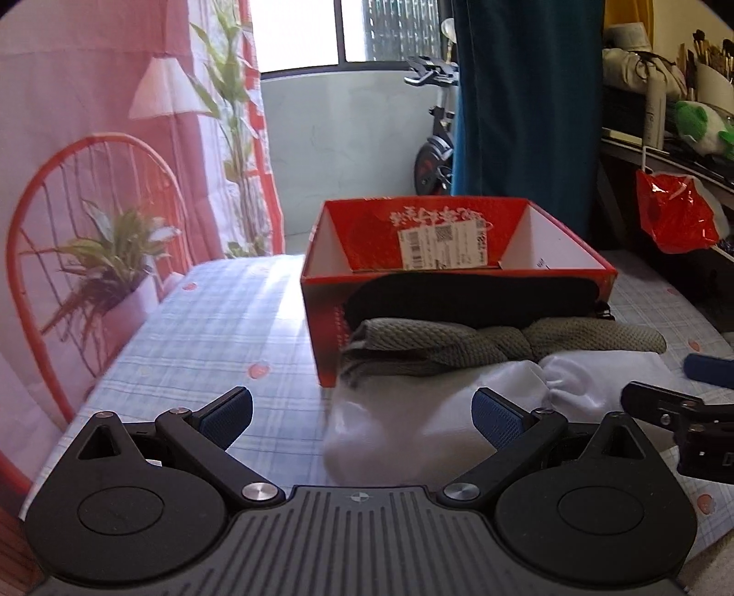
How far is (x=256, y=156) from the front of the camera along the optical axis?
91.3 centimetres

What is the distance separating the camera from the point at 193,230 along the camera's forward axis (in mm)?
640

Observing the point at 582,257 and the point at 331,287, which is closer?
the point at 331,287

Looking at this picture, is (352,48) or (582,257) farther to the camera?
(352,48)

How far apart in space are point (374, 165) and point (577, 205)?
5.563 feet

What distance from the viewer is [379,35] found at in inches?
66.57

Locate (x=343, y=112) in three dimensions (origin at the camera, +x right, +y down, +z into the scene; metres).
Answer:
(-0.105, -1.191, 1.832)

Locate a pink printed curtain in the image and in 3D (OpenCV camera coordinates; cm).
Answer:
(91, 138), at (-37.5, -23.9, 32.2)

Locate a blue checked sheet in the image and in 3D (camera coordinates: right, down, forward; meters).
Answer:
(206, 330), at (-0.214, 0.030, 0.444)

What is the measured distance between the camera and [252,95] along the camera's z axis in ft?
2.73

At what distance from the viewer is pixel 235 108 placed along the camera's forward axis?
74.6 cm

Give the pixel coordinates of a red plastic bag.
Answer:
(674, 216)

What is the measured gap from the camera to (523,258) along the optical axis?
1.458ft

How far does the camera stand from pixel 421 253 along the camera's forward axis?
50.0 centimetres

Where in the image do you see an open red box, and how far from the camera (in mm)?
(321, 330), 306 mm

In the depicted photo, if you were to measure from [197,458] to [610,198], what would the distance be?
98.6 centimetres

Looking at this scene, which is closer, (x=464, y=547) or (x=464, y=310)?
(x=464, y=547)

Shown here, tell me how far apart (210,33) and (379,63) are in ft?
5.09

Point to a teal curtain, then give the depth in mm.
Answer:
(527, 92), 452 mm

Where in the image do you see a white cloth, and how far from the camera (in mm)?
(412,404), 211 mm

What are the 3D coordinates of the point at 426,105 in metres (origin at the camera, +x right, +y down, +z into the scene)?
(0.420, -1.294, 1.875)

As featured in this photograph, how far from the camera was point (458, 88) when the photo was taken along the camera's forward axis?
0.49 meters

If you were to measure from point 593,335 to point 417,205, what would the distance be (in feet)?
1.00
